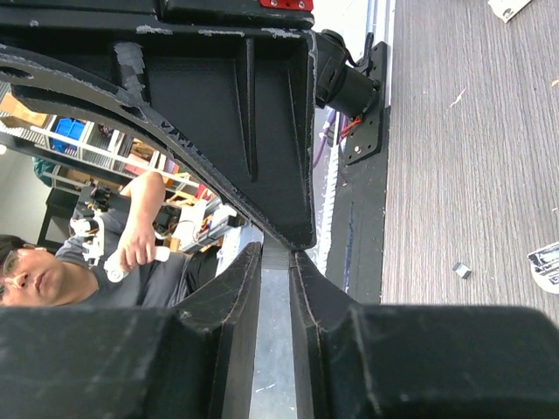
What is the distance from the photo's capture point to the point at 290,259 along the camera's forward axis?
0.409ft

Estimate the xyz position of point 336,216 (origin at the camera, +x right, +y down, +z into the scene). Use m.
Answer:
(0.081, 0.010, 0.497)

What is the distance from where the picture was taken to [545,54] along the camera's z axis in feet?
0.984

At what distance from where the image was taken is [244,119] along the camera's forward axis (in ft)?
0.408

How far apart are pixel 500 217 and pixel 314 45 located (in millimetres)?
253

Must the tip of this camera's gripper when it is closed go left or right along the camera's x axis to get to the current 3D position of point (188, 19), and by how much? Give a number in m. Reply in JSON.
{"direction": "left", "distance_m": 0.025}

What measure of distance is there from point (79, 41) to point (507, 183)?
0.322m

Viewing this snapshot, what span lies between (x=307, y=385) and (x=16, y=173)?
423.2cm

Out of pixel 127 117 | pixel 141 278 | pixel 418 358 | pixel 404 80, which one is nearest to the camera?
pixel 418 358

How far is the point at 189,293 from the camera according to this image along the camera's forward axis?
3.799 ft

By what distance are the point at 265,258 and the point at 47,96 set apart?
0.099 meters

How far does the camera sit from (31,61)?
0.297ft

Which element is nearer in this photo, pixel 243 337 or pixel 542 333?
pixel 542 333

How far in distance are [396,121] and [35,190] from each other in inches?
156.59

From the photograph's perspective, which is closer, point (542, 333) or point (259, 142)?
point (542, 333)

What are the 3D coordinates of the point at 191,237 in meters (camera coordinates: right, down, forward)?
(-0.292, 0.094, 1.123)

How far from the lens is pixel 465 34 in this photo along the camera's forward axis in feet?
1.280

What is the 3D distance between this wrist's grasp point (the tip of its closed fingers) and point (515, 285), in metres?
0.221

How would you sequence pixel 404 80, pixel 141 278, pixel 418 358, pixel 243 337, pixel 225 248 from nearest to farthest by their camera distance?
pixel 418 358, pixel 243 337, pixel 404 80, pixel 225 248, pixel 141 278

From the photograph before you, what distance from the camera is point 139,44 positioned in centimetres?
10.5

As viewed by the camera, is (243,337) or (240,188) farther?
(240,188)

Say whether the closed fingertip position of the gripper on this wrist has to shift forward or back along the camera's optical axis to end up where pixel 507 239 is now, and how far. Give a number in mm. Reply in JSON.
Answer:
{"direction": "forward", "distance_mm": 129}

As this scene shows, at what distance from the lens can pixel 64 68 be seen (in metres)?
0.094

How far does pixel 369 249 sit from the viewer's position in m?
0.418

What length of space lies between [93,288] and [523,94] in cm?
107.7

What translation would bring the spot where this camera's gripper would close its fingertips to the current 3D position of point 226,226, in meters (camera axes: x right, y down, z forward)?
(-0.137, 0.027, 0.735)

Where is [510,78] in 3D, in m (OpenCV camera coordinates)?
(0.219, -0.125, 0.322)
